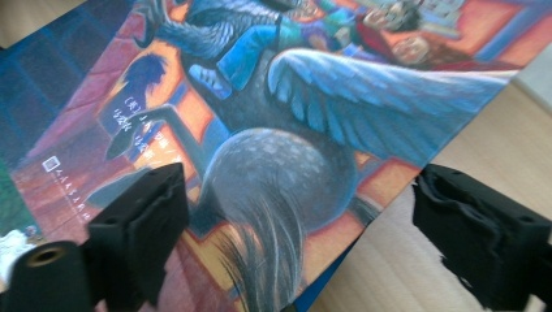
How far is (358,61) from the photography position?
0.12 meters

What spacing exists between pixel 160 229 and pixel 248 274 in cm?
3.5

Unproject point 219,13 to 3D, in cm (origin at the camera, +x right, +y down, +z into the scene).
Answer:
(-2.7, -6.8, 13.5)

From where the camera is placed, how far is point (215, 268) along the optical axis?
9.2 centimetres

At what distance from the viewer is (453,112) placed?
0.342 ft

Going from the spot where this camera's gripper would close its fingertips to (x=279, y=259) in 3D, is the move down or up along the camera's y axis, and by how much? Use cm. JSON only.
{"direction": "down", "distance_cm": 2.7}

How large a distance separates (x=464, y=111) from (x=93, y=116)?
14.6cm

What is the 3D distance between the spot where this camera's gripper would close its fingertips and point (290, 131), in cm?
1.6

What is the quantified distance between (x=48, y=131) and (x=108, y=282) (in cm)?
8.6

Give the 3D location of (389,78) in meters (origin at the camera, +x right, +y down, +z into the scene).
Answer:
(0.046, -0.031, 0.113)

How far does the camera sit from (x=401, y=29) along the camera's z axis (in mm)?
121

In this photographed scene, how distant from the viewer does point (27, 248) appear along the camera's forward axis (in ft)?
0.38

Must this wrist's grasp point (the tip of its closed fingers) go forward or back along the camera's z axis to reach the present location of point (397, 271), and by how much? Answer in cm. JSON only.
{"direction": "forward", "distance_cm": 2.4}

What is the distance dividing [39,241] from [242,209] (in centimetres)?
8.9

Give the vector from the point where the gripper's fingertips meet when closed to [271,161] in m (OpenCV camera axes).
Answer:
(-0.010, -0.004, -0.007)

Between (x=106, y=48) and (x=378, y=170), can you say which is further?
(x=106, y=48)

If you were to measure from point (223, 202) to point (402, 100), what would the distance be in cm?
7.8

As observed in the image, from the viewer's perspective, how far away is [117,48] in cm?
12.9

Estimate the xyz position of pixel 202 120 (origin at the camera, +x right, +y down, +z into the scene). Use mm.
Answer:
(-29, -14, 114)

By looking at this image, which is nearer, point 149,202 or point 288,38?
point 149,202

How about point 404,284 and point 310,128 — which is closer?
point 310,128

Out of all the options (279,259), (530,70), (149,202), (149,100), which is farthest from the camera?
(530,70)

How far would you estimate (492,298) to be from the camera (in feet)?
0.21

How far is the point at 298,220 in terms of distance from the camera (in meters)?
0.10

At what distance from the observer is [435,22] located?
11.9cm

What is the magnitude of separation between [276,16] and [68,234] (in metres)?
0.12

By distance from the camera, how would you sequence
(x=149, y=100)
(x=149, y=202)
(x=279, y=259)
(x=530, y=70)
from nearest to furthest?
1. (x=149, y=202)
2. (x=279, y=259)
3. (x=149, y=100)
4. (x=530, y=70)
